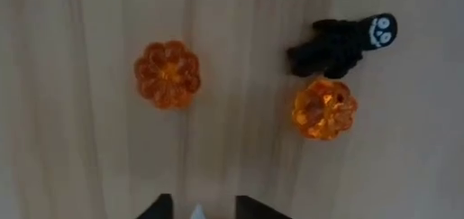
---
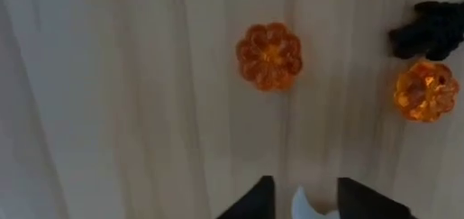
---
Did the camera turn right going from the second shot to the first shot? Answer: yes
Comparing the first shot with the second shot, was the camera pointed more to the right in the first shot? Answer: yes
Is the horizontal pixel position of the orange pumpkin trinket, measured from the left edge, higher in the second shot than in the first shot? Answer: yes
